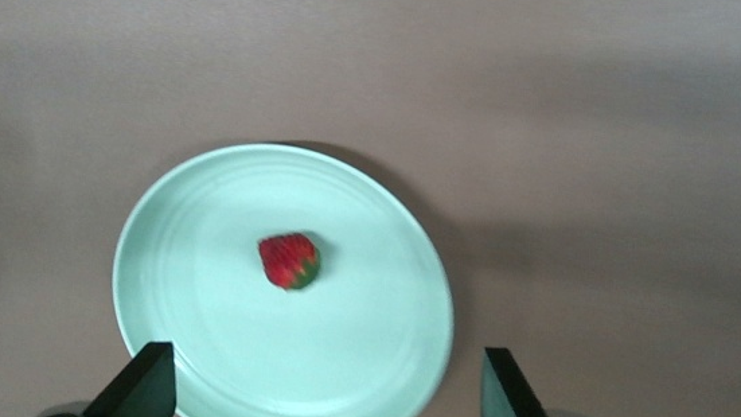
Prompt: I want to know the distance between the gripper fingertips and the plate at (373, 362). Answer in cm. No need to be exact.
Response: I estimate 16 cm.

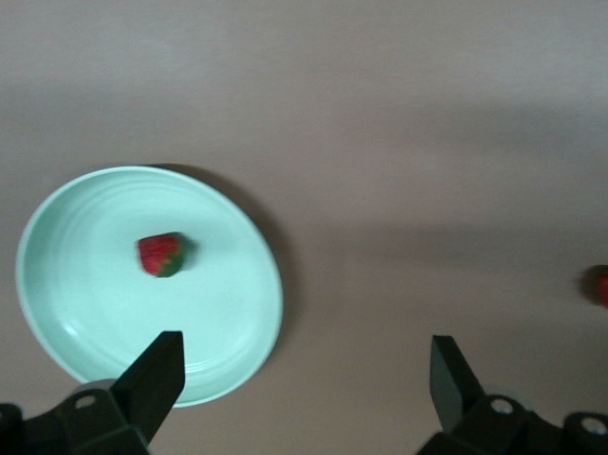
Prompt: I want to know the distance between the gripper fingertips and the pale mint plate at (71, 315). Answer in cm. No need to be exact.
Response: I estimate 27 cm.

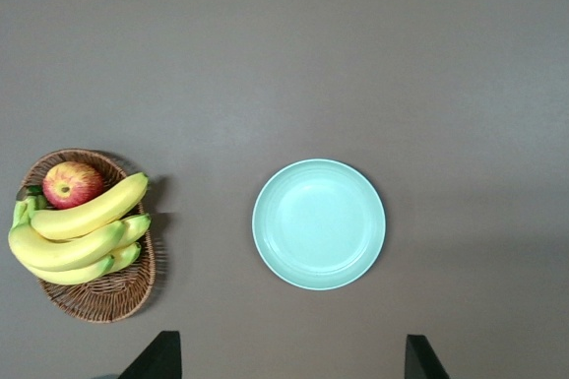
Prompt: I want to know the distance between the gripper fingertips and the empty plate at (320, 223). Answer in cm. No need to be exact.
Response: I estimate 43 cm.

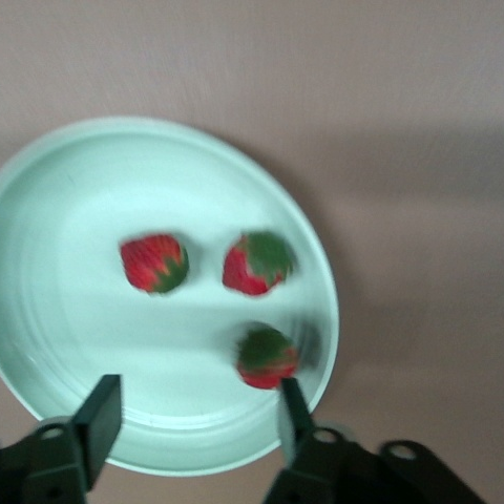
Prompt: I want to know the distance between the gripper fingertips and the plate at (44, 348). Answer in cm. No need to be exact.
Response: I estimate 13 cm.

